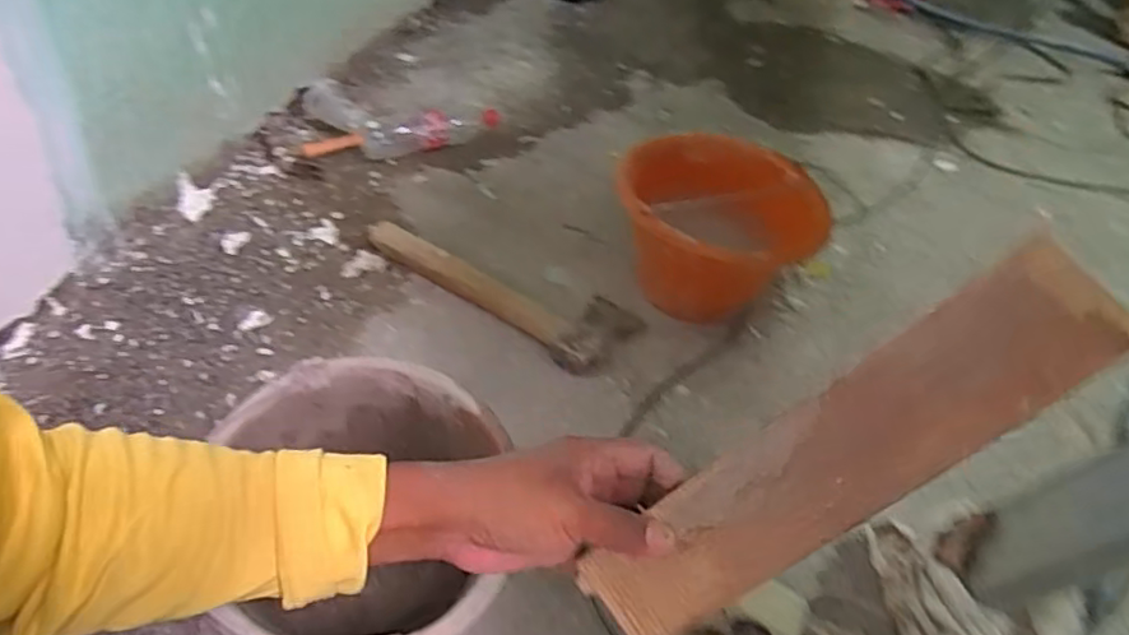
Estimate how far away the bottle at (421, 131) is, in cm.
119.3
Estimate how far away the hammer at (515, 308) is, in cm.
96.2
